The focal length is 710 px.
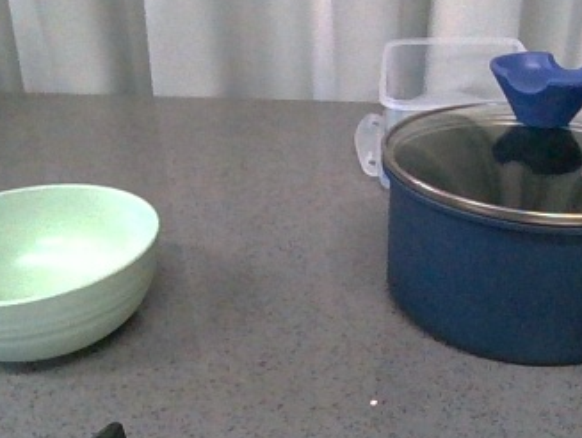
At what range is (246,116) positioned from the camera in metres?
0.74

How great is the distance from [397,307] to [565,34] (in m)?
0.46

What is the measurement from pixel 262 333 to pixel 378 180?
0.23 metres

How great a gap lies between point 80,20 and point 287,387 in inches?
22.97

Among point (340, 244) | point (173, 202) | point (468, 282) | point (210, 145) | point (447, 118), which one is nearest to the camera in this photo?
point (468, 282)

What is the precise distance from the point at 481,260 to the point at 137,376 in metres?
0.18

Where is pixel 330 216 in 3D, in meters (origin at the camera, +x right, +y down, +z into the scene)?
(0.030, -0.001, 0.527)

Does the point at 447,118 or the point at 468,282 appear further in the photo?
the point at 447,118

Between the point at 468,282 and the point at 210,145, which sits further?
the point at 210,145

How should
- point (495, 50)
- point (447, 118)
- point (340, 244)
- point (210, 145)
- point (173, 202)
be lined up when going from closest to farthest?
1. point (447, 118)
2. point (340, 244)
3. point (173, 202)
4. point (210, 145)
5. point (495, 50)

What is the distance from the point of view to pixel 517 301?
1.109 feet

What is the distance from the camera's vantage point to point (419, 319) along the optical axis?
386 mm

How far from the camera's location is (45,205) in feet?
1.45

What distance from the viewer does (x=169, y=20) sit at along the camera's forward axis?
30.66 inches

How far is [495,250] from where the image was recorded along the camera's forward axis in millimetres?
330

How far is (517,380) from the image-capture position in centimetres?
34.5

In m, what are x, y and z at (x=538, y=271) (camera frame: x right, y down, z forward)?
(0.117, 0.025, 0.326)

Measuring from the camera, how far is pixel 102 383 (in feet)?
1.18

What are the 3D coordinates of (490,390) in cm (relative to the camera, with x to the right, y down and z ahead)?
(9.9, 8.5, 33.9)

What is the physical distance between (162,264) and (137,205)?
6.0 centimetres

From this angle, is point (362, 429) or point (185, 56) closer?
point (362, 429)

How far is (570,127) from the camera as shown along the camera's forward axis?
0.40 m

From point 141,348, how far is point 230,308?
0.190 feet
